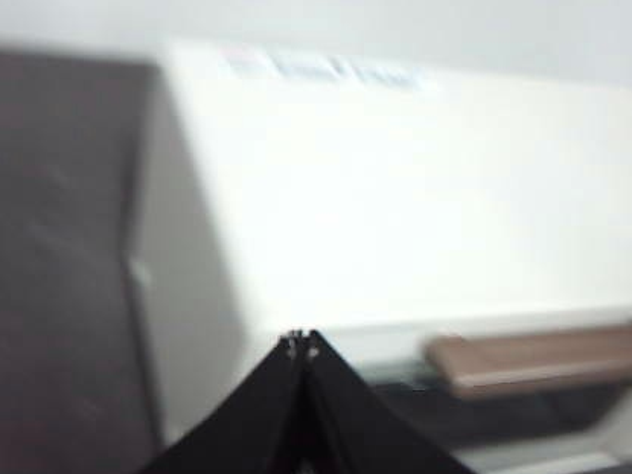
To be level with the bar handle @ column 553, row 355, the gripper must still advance 16.2 centimeters.
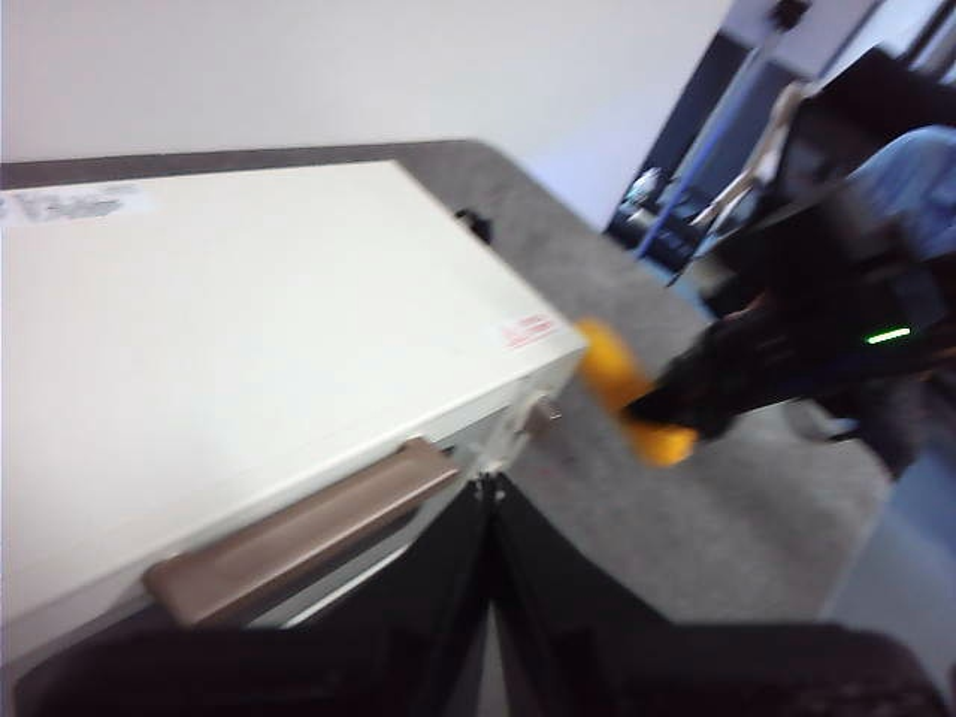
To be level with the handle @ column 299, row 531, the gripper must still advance 11.9 centimeters.
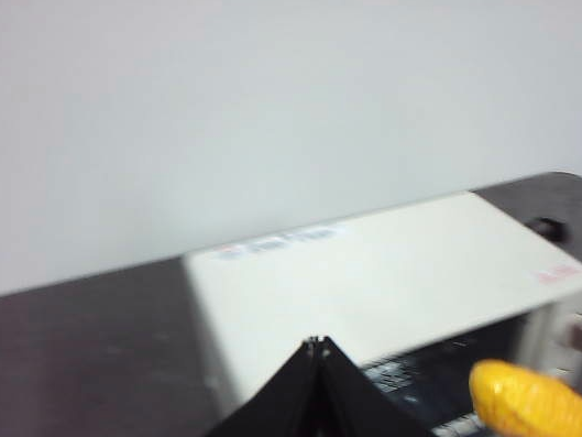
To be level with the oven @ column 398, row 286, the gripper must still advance 31.4 centimeters.
